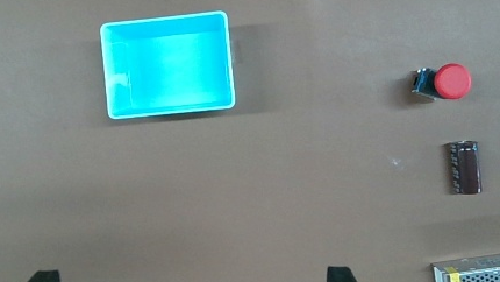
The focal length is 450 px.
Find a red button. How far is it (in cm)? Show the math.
Location: (451, 77)
Edge pixels: (434, 80), (471, 80)
Size in pixels = 471 - 434 = 37 px
Physical size ~ 3.9 cm
Distance from the camera = focal length * physical size / size in pixels = 450 * 3.9 / 37 = 47.4 cm
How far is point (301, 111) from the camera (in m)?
0.567
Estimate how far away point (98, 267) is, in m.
0.581
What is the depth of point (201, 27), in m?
0.545
